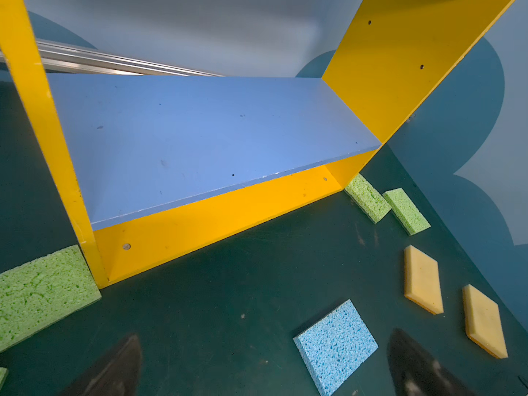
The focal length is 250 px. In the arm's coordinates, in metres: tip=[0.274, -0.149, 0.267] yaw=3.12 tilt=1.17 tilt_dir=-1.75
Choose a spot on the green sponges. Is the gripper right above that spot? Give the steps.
Green sponges: pixel (21, 299)
Spot straight below the gripper: (181, 388)
Gap right in the image ≈ -0.181 m
Gap up in the image ≈ 0.068 m
Image right, in the arm's axes = (cos(yaw), sin(yaw)) = (cos(3.12), sin(3.12)) = (-1.000, 0.022)
Image up, in the arm's axes = (-sin(yaw), cos(yaw)) = (-0.022, -1.000)
Move = gap right × image right + gap up × image up = -0.181 × (-1.000, 0.022) + 0.068 × (-0.022, -1.000) = (0.180, -0.072) m
Goal = tip + move = (0.274, -0.149) + (0.180, -0.072) = (0.454, -0.221) m
Length of the move = √(0.180² + (-0.072)²) = 0.194 m
Lined up (within 0.02 m)? 0.194 ≥ 0.02, so no
